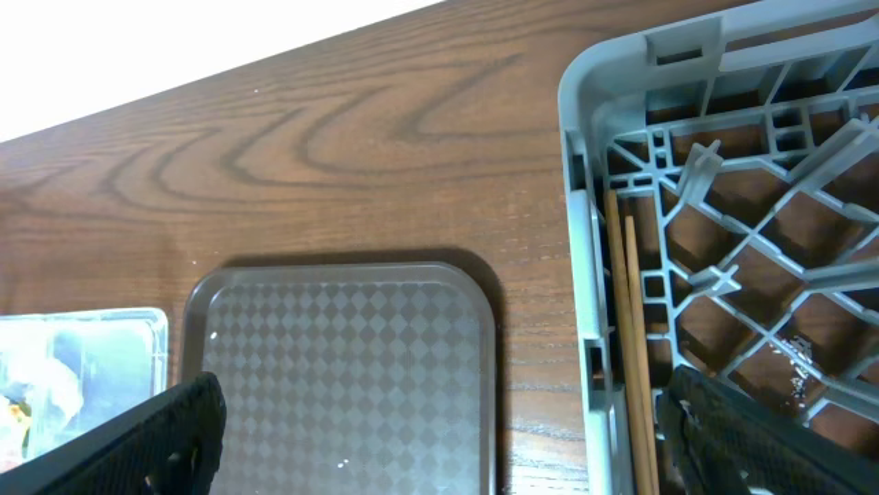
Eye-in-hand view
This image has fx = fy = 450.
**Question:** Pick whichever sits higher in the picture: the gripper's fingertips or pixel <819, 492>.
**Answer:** the gripper's fingertips

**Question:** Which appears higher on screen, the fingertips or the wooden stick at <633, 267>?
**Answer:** the wooden stick at <633, 267>

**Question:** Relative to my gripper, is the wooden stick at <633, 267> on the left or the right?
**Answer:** right

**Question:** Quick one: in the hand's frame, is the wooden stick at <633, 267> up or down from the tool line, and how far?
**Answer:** 4.9 cm down

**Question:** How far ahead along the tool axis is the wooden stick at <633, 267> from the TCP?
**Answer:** around 16.1 cm

